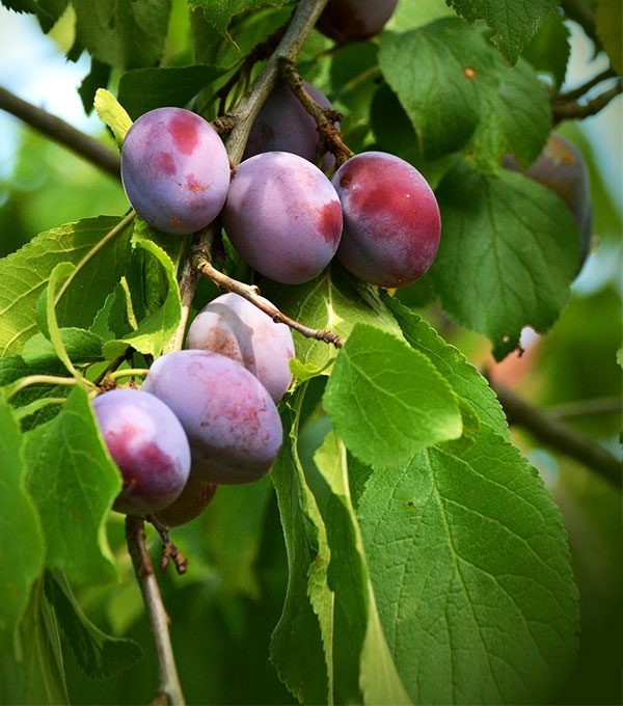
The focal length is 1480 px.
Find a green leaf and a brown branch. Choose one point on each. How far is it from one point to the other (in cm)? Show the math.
Green leaf: at (301, 582), depth ≈ 47.5 cm
Brown branch: at (153, 612), depth ≈ 39.8 cm
Offset across the image ≈ 4.0 cm
Depth offset = 47.5 − 39.8 = 7.7 cm
Straight-line distance = √(offset across the image² + depth offset²) = √(4.0² + 7.7²) = 8.7 cm
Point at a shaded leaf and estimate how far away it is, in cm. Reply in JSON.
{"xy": [74, 490], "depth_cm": 39.2}
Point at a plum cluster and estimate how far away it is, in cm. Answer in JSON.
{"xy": [283, 198], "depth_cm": 46.8}
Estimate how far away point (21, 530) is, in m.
0.38
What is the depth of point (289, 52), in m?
0.54
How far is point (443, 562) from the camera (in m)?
0.48
